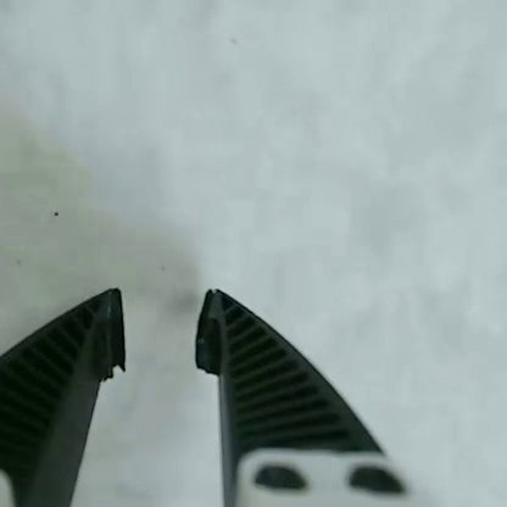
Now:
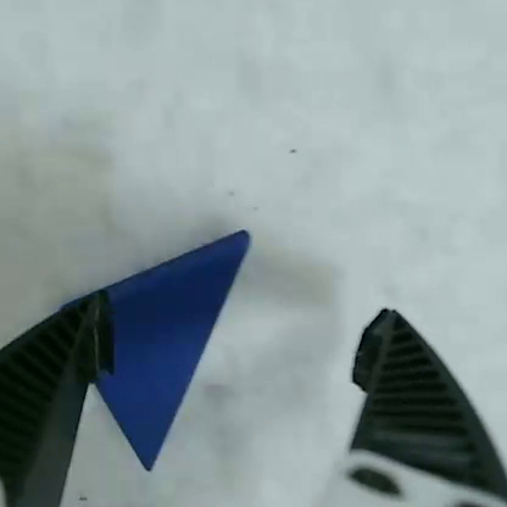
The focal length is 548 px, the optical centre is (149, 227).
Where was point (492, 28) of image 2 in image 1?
[232, 151]
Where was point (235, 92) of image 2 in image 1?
[6, 160]
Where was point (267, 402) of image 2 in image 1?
hidden
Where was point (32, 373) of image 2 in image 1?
on the gripper
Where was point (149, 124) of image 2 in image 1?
out of view
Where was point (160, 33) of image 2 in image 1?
out of view
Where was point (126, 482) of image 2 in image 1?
out of view
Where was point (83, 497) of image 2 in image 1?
out of view
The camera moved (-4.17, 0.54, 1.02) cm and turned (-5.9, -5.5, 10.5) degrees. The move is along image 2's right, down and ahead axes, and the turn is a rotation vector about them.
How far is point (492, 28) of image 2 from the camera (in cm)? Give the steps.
Match in image 1: (232, 151)
Lens distortion: small
Without the rotation = (232, 151) rotated by (5.9, 5.5, -10.5) degrees = (268, 71)
Shift in x = 268 − 492 = -224 px
Pixels from centre = 268 − 149 = 119 px
Depth = (focal length × move right − pixels from centre × move ahead) ÷ shift = (548 × (-4.17) − 119 × 1.02) ÷ (-224) = (-2285.16 − 121.38) ÷ (-224) = -2406.54 ÷ (-224) = 10.7 cm
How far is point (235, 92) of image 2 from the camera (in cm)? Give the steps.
Match in image 1: (6, 160)
Lens distortion: small
Without the rotation = (6, 160) rotated by (5.9, 5.5, -10.5) degrees = (44, 127)
Shift in x = 44 − 235 = -191 px
Pixels from centre = 44 − 149 = -105 px
Depth = (focal length × move right − pixels from centre × move ahead) ÷ shift = (548 × (-4.17) − (-105) × 1.02) ÷ (-191) = (-2285.16 − (-107.1)) ÷ (-191) = -2178.06 ÷ (-191) = 11.4 cm
